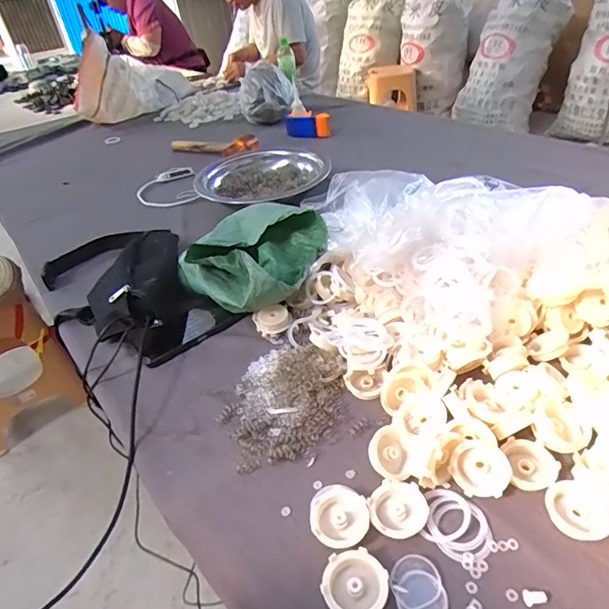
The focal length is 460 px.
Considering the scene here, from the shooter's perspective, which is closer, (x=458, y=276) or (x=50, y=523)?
(x=458, y=276)

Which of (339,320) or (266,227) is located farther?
(266,227)

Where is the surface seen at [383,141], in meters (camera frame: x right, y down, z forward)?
(0.231, -0.479, 1.350)

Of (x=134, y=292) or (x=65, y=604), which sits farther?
(x=65, y=604)

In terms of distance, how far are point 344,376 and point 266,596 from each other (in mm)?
257

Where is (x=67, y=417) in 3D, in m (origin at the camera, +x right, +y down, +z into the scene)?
(-0.806, 0.384, 1.562)

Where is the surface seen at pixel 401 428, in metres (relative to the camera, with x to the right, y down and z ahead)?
(0.106, 0.136, 0.504)

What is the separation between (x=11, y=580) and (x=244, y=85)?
1585 millimetres

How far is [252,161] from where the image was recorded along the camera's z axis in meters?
1.137

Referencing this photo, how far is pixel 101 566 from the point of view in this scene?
1136 millimetres

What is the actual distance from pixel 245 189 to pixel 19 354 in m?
1.279

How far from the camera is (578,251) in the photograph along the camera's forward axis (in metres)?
0.580

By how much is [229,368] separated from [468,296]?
33.9 centimetres

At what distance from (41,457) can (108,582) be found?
0.537m

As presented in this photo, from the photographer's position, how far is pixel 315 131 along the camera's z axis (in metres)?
1.385

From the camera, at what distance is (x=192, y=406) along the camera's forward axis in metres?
0.602

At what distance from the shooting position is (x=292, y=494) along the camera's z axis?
1.555ft

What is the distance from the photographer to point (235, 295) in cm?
69.1

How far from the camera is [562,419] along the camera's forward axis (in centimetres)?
47.7

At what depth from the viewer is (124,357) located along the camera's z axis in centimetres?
68.5

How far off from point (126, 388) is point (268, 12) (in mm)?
2162

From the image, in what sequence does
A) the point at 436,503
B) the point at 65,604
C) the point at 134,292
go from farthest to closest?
the point at 65,604, the point at 134,292, the point at 436,503

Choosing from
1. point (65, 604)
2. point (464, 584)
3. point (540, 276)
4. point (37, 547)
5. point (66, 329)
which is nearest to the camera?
point (464, 584)
